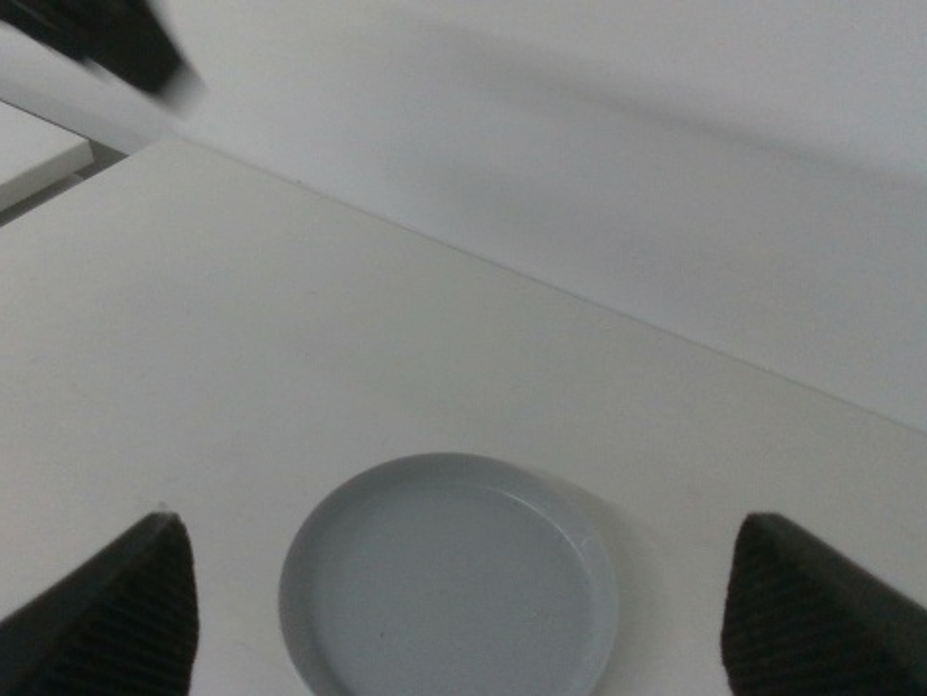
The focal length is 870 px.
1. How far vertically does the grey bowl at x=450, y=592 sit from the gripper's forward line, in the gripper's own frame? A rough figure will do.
down 9 in
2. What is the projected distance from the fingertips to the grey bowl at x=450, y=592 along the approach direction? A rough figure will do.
13 in
